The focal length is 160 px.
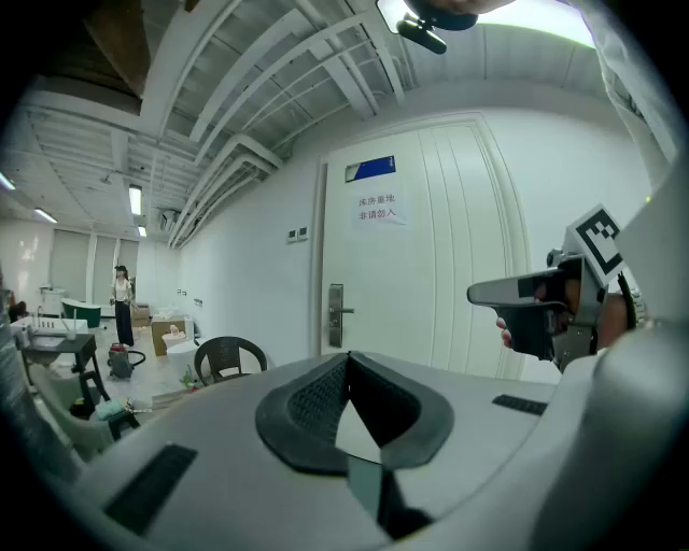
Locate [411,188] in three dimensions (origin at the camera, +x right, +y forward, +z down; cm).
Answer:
(33.8, 73.6, -43.2)

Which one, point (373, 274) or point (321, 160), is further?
point (321, 160)

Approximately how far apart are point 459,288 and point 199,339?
11.448 feet

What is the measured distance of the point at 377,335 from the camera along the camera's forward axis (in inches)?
29.64

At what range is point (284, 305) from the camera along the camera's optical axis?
1168mm

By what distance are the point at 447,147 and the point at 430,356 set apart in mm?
1071

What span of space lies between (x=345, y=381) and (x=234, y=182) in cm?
251.6

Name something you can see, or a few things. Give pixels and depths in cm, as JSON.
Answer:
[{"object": "white paper notice", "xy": [378, 208], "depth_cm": 80.3}, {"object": "white panelled door", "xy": [452, 302], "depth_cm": 62.8}, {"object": "small blue rectangular plate", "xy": [371, 169], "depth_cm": 83.2}]

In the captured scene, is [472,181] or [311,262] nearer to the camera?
[472,181]

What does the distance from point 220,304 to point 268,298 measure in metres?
1.192

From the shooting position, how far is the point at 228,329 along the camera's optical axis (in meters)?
1.676

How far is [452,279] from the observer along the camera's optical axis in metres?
0.636

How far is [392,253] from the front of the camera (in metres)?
0.757

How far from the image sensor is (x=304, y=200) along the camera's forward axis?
115.6cm

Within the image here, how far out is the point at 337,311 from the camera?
845 mm

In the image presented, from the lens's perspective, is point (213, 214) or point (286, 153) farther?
point (213, 214)

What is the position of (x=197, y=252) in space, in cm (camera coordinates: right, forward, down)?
(-306.4, 267.7, -44.7)

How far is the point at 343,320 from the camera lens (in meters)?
0.834
